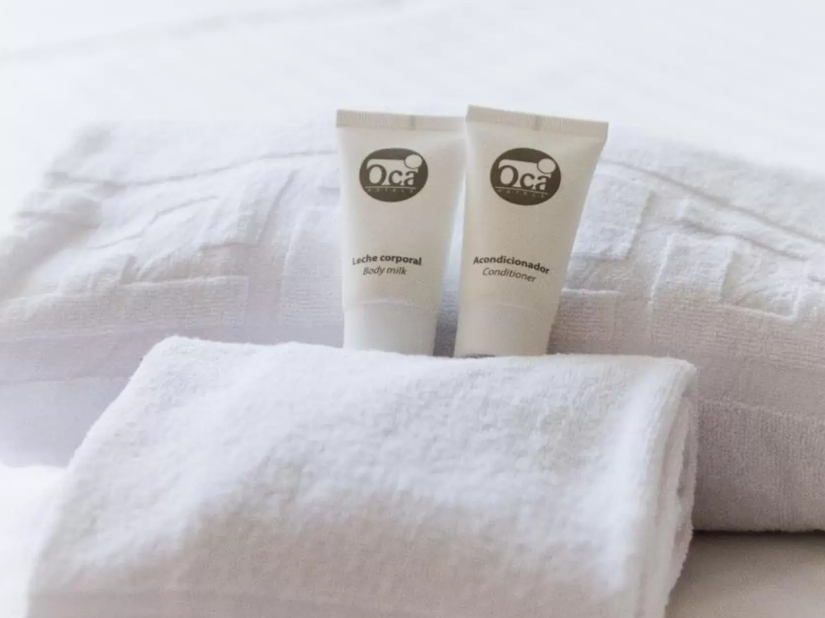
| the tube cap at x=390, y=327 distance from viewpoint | 67.6 cm |
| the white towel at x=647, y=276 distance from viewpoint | 68.2 cm |
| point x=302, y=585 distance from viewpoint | 59.1 cm |
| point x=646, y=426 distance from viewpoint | 61.9 cm |
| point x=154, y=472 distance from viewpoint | 61.9 cm |
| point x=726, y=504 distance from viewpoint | 68.8 cm |
